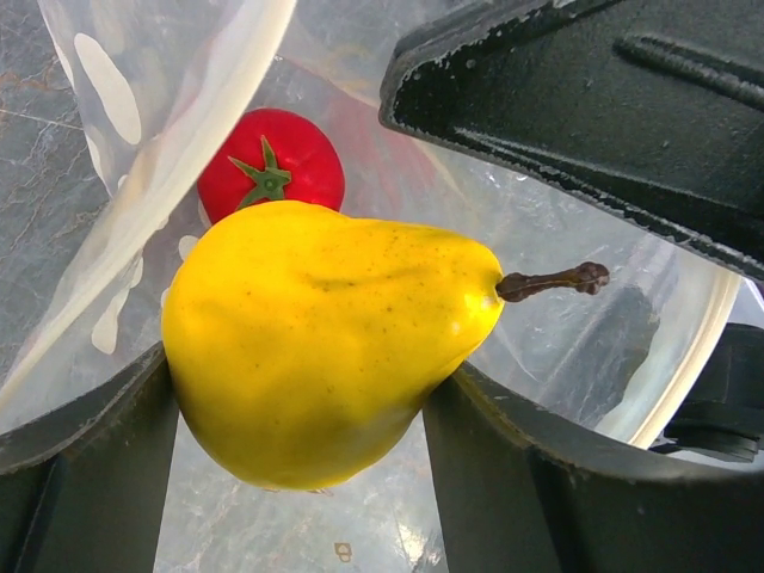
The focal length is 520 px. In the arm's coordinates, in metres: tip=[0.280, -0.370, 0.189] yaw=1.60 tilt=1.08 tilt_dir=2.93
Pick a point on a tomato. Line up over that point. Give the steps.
Tomato: at (275, 161)
Going straight down, the gripper lands at: (303, 352)
Error right in the image ≈ 0.028 m (measured parallel to the ground, though from here the point appears left of the landing spot)
Error up in the image ≈ 0.100 m
Image right, in the arm's axes = (cos(yaw), sin(yaw)) = (cos(1.60), sin(1.60)) = (-0.029, 1.000)
Image up, in the arm's axes = (-sin(yaw), cos(yaw)) = (-1.000, -0.029)
Move = error right * image right + error up * image up = 0.028 * (-0.029, 1.000) + 0.100 * (-1.000, -0.029) = (-0.101, 0.025) m
New position = tip + move = (0.280, -0.370) + (-0.101, 0.025) = (0.179, -0.345) m
Distance to move = sqrt((-0.101)^2 + 0.025^2) = 0.104 m
Lined up already (within 0.02 m)? 0.104 >= 0.02, so no
